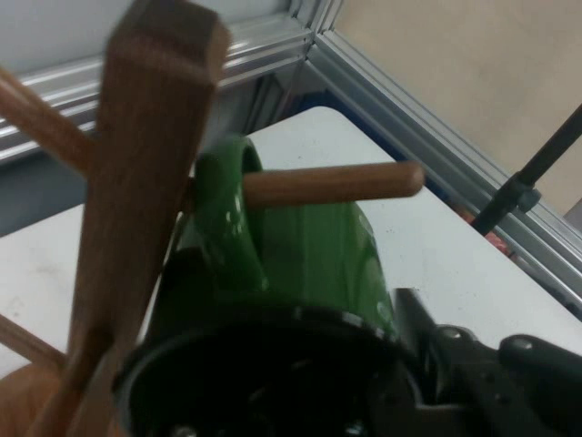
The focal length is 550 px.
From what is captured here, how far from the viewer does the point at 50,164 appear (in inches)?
29.71

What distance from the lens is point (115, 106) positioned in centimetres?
12.1

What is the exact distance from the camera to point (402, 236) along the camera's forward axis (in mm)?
592

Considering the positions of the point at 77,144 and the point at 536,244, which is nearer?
the point at 77,144

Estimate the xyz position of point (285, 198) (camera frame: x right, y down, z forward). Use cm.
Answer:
(-0.1, -0.5, 14.2)

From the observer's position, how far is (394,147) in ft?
2.968

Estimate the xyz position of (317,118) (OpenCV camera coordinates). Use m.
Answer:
(0.032, -0.123, 0.680)

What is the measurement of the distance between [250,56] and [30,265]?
1.685 ft

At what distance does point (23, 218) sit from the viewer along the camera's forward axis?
2.605ft

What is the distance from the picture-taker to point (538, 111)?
0.814 metres

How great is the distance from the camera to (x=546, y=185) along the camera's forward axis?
2.758ft

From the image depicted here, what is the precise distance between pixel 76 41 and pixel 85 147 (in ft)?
1.865

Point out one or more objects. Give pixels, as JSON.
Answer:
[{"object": "green mug", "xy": [318, 265]}]

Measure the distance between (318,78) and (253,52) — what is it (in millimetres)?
145

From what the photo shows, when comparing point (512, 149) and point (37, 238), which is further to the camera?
point (512, 149)

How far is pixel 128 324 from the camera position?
0.181 metres

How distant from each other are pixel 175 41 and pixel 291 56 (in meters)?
0.829

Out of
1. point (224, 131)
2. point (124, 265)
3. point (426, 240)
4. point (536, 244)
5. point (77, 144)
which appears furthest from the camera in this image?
point (224, 131)
